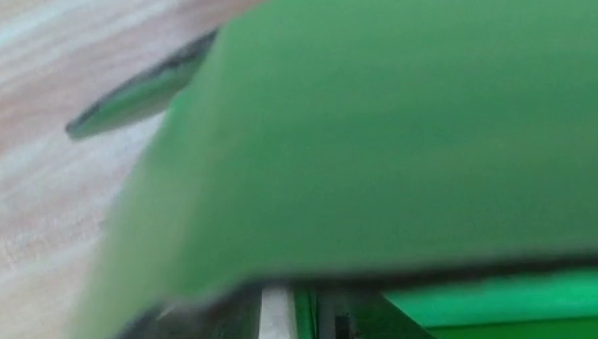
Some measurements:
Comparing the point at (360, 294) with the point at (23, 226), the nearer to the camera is the point at (360, 294).
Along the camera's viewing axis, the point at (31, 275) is 0.155 meters out.
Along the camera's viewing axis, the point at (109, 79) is 0.139 meters out.
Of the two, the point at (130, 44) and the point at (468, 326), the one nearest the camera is the point at (130, 44).
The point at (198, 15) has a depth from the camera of 0.134 meters.
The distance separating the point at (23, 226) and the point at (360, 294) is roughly 0.096 meters.
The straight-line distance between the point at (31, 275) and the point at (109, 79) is 0.060 meters.
